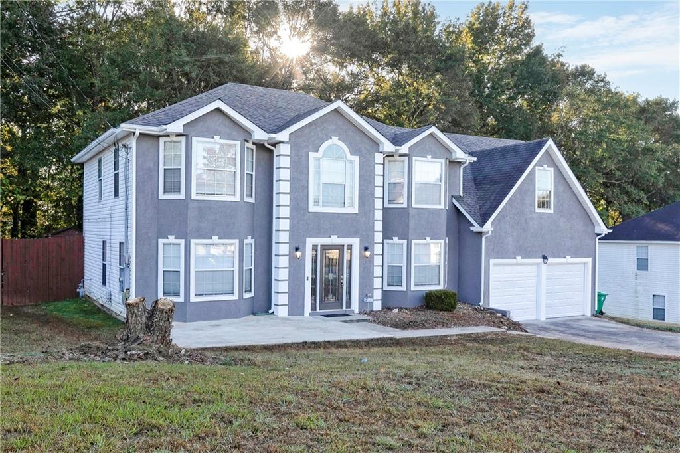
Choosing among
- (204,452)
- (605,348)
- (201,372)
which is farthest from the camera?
(605,348)

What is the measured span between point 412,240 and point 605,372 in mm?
9425

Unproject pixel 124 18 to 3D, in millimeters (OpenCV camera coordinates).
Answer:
(-11767, -11368, 30078)

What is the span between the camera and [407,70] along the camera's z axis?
35.5 meters

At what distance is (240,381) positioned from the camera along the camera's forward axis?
7.08m

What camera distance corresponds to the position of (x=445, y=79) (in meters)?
34.4

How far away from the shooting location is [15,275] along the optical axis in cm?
1970

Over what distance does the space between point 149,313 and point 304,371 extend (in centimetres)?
306

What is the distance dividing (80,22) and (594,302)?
27.7 metres

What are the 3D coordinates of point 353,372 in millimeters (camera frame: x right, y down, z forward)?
(203, 2181, 8203)

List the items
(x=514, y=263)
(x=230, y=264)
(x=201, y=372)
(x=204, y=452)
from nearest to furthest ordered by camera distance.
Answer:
1. (x=204, y=452)
2. (x=201, y=372)
3. (x=230, y=264)
4. (x=514, y=263)

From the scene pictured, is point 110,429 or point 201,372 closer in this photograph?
point 110,429

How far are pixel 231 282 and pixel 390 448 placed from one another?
435 inches

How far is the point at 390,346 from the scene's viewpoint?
1236 cm

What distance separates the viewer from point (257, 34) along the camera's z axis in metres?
33.5

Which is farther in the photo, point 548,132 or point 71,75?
point 548,132

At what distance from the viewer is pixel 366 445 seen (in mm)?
5094

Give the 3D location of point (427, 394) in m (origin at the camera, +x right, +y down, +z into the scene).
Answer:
(1.09, 2.09, 6.83)

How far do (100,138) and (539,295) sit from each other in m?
15.7

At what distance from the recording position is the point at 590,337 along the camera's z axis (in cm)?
1599

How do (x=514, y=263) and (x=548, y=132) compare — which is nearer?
(x=514, y=263)

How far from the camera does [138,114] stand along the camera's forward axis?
88.0 ft

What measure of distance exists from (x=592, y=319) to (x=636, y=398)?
46.4ft
